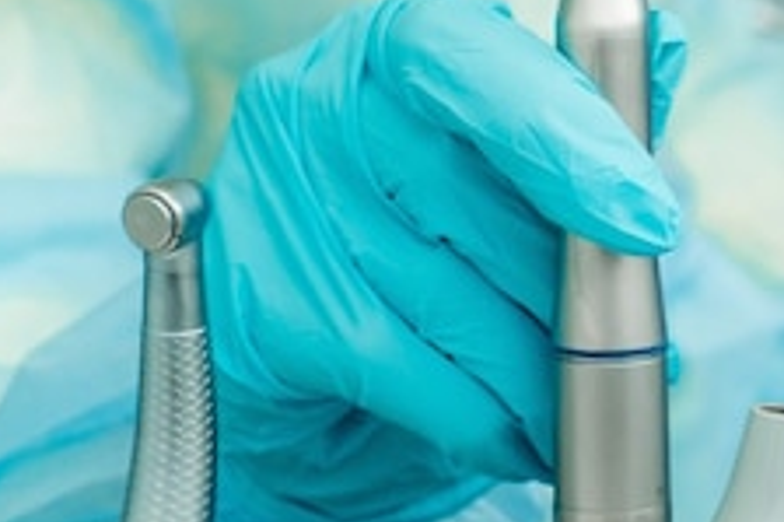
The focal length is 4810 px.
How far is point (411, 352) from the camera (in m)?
0.825
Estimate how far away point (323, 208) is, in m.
0.836
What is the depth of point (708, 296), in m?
1.046
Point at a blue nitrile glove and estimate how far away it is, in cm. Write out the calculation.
Pixel: (411, 253)
Opposite edges: (292, 520), (509, 15)
Span in pixels = sqrt((509 - 292)^2 + (520 - 15)^2) = 550 px
True span ≈ 9.4 cm
Distance from the camera = focal length * true span / span in pixels = 4810 * 9.4 / 550 = 82.2 cm
